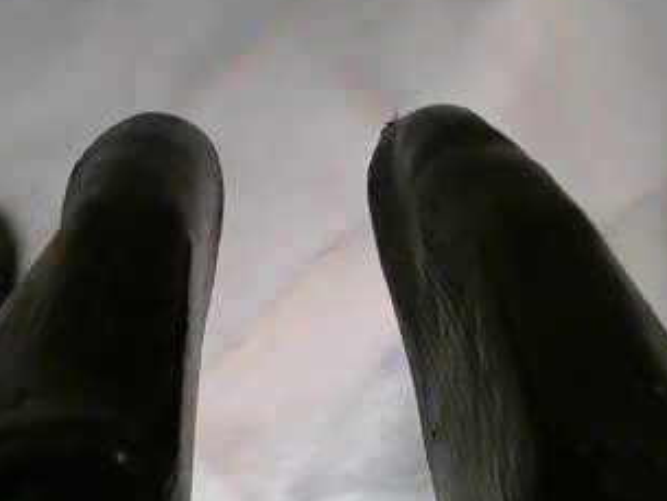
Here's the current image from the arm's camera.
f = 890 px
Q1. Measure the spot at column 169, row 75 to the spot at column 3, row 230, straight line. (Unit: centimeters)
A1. 15.1 centimeters

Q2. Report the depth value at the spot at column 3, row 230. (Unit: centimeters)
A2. 56.9 centimeters

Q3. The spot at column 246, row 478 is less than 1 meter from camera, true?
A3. yep

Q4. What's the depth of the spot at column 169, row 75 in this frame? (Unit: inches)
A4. 23.2 inches

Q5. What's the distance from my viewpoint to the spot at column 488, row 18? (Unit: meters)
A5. 0.625 meters

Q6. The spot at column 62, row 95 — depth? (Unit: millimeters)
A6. 576 millimeters

